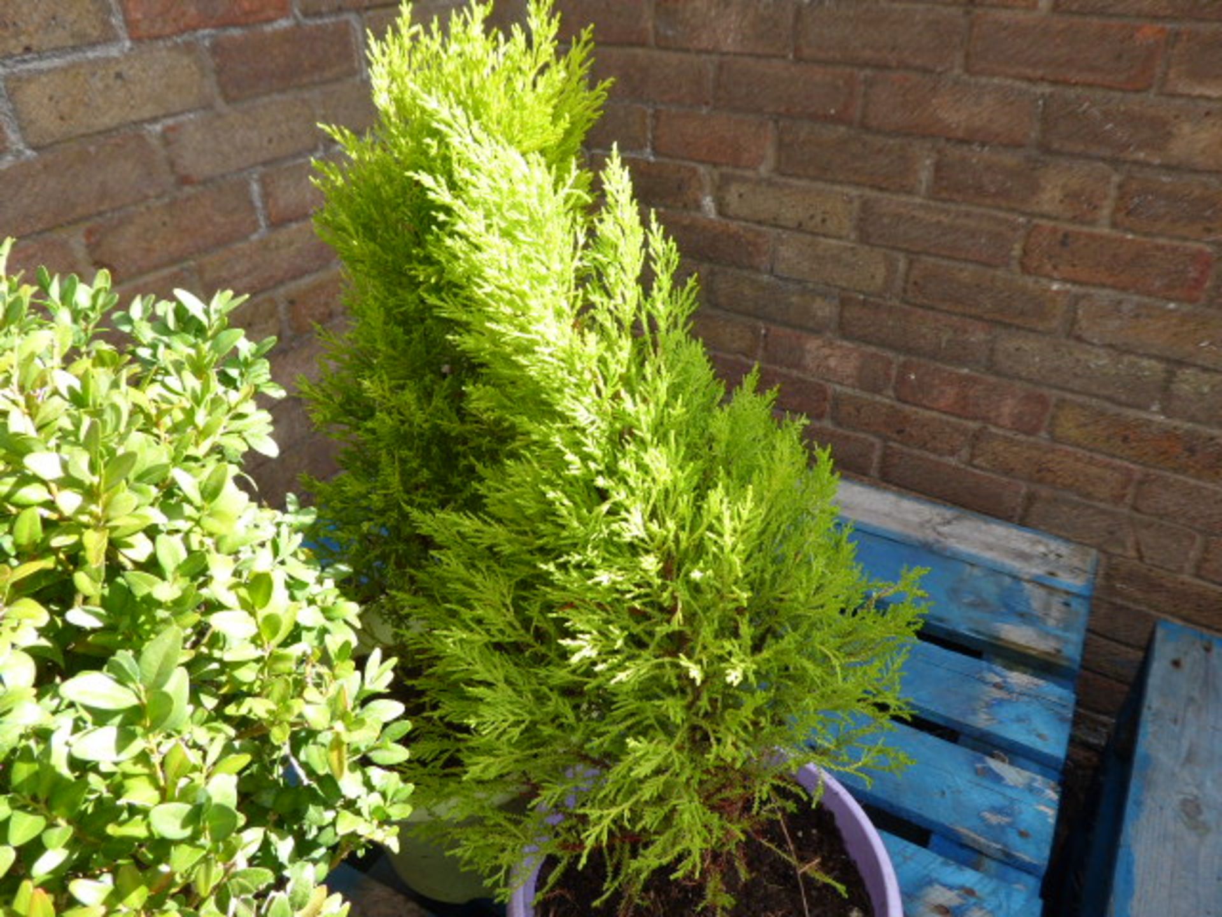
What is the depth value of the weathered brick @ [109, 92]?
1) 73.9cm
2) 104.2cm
2)
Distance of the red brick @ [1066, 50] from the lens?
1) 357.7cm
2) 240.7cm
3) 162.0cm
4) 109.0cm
4)
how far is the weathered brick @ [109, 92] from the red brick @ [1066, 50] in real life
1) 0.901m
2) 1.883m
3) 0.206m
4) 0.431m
1)
